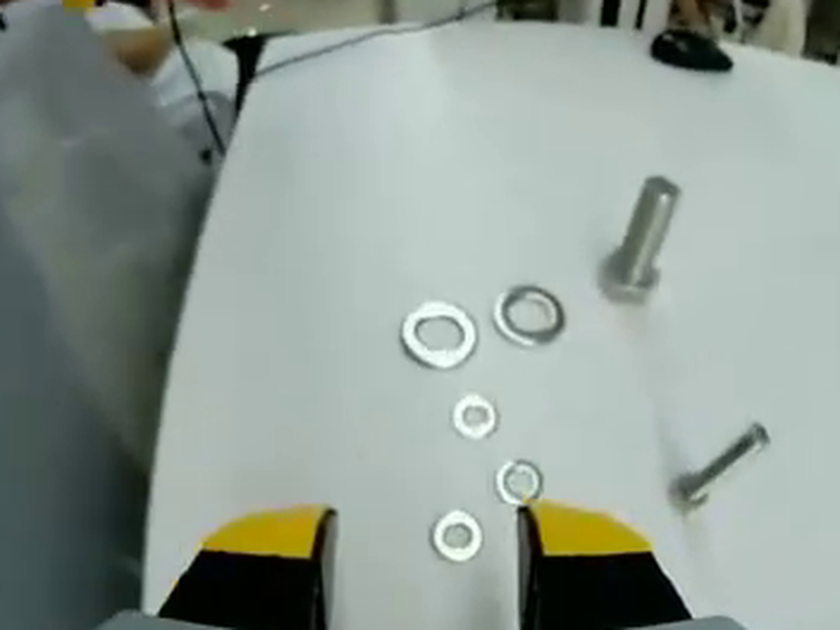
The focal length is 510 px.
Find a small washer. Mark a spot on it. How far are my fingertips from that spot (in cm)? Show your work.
Where the fingertips would meet: pixel (420, 516), depth ≈ 12.5 cm
Small washer: pixel (433, 311), depth ≈ 24.0 cm
Forward = object depth - fingertip depth = 24.0 - 12.5 = 11.5 cm
Right of the fingertips ≈ 0.9 cm
Down from the fingertips ≈ -4.9 cm
Distance = √(forward² + right² + down²) = √(11.5² + 0.9² + (-4.9)²) = 12.5 cm
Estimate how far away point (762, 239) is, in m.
0.27
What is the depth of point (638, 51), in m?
0.47
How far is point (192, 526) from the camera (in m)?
0.17
